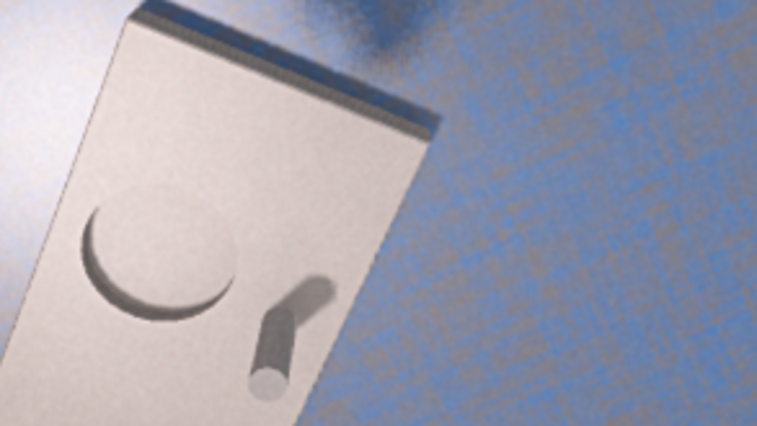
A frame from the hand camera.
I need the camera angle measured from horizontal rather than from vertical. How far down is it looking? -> 66°
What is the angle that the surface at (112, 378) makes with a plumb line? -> 90°
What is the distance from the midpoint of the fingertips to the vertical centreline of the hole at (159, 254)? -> 0.057 meters
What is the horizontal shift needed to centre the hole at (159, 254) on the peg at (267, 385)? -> 0.029 meters
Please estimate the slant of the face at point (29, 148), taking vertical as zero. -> 90°
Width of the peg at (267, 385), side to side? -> 0.008 meters
